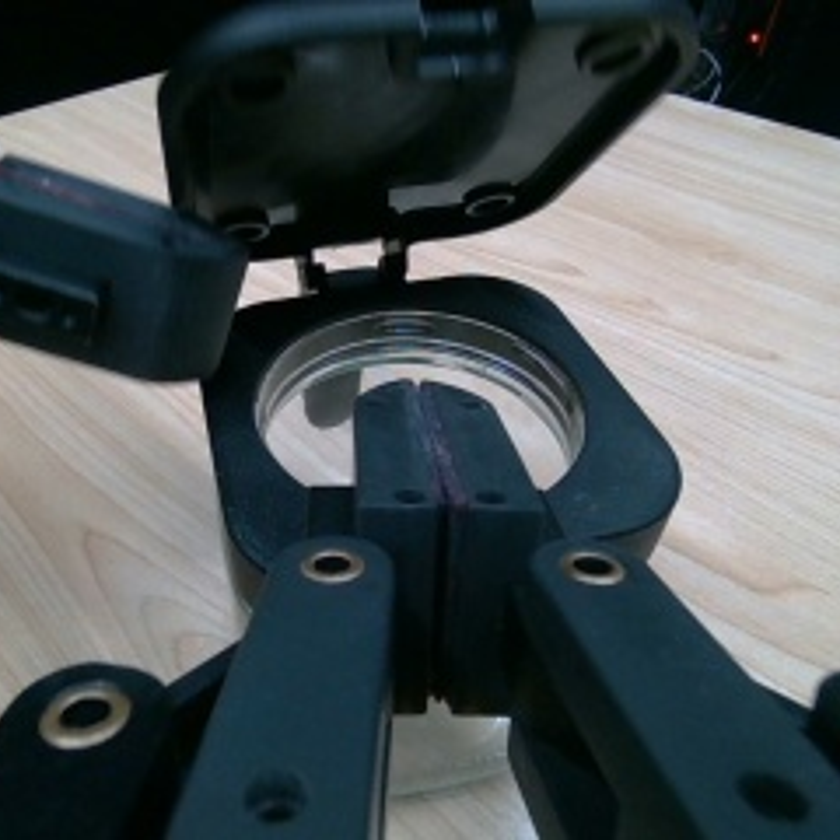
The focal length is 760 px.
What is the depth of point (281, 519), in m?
0.094
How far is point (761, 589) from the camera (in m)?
0.201
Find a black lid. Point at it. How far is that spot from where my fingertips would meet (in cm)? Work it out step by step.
Where the fingertips would meet: at (412, 464), depth: about 11.2 cm
Black lid: at (372, 117), depth: about 9.8 cm
Forward = object depth - fingertip depth = 9.8 - 11.2 = -1.4 cm
Right of the fingertips: about -0.6 cm
Down from the fingertips: about -4.5 cm
Distance = sqrt(forward^2 + right^2 + down^2) = sqrt((-1.4)^2 + (-0.6)^2 + (-4.5)^2) = 4.8 cm
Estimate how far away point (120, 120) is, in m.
0.450
